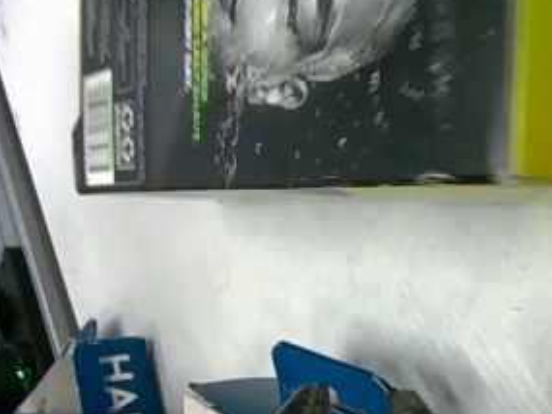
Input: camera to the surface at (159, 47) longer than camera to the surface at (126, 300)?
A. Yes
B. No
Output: B
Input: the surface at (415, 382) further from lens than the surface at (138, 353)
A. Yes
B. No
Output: B
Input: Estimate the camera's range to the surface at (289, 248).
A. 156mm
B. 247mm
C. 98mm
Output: B
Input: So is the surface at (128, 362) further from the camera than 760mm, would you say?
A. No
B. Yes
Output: A
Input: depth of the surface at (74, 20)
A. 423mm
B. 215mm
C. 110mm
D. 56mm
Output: A
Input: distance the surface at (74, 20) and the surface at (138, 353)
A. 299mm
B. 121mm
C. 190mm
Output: C
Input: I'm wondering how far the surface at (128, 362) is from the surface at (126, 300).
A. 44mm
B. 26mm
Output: A
